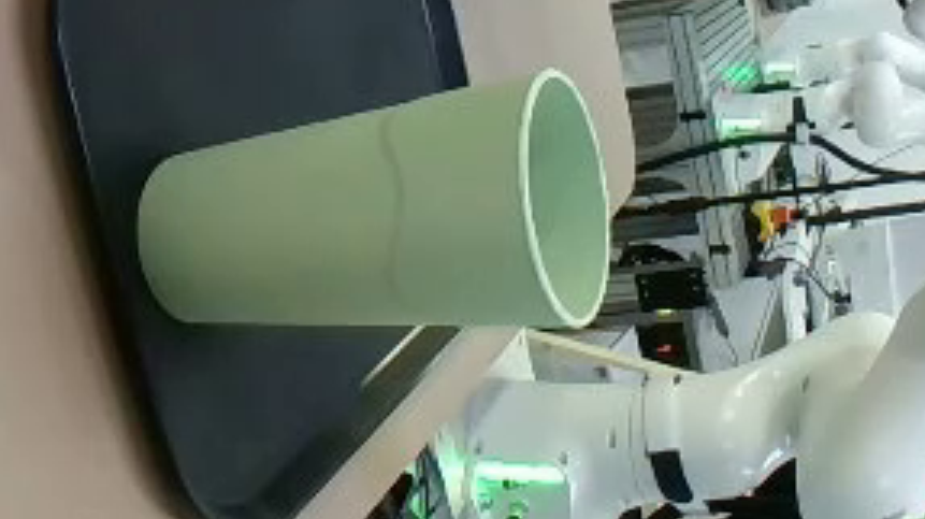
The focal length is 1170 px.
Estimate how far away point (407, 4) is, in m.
0.649
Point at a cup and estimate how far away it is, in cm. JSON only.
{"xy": [436, 211], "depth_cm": 35.3}
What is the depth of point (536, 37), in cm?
89.3
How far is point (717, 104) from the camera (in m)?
2.440
